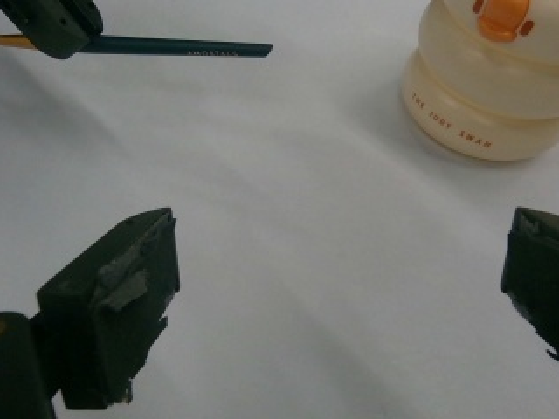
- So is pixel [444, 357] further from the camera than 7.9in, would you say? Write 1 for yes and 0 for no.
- 0
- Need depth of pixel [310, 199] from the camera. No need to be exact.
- ~0.20m
